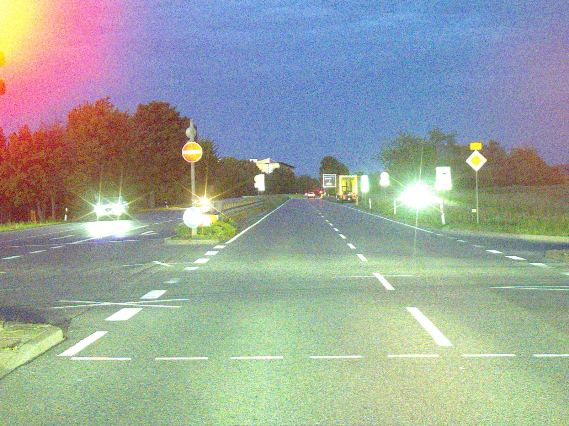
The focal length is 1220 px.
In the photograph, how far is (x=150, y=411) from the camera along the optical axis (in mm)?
8554

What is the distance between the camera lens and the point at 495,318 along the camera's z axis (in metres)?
14.7

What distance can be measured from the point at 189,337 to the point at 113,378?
286 centimetres

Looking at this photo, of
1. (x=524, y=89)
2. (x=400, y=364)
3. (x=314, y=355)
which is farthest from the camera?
(x=524, y=89)

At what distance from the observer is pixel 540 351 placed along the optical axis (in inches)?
464

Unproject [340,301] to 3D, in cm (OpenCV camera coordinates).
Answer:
(78, 123, 1703)

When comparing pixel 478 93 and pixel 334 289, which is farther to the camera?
pixel 478 93

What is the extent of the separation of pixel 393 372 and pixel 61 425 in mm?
3258

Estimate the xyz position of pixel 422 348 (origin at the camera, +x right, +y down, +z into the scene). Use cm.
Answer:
(135, 132, 1193)

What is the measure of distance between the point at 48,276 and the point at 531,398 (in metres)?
15.4

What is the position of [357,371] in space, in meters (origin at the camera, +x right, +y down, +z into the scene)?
(0.62, 1.34, 10.33)

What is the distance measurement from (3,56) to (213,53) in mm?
24576

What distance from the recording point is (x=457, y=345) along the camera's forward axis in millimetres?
12097

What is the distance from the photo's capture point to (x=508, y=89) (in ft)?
153

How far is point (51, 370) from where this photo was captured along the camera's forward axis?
10.5 meters

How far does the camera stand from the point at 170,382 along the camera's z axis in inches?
388

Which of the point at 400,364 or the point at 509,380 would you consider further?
the point at 400,364

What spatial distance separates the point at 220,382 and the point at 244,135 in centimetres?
2688

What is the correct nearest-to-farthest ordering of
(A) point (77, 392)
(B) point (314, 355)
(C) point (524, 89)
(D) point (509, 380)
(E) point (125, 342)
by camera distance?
(A) point (77, 392) → (D) point (509, 380) → (B) point (314, 355) → (E) point (125, 342) → (C) point (524, 89)

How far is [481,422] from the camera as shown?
807 cm

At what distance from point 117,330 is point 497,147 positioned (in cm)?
3483

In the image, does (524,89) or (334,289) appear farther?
(524,89)

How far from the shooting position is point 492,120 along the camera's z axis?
4658 cm
